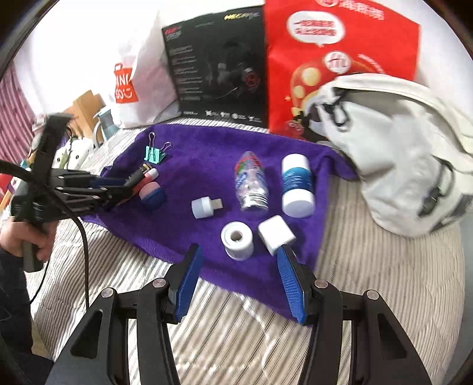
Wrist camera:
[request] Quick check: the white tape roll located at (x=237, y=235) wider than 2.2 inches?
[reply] no
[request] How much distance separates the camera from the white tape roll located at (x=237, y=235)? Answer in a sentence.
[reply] The estimated depth of the white tape roll located at (x=237, y=235) from the camera is 17.6 centimeters.
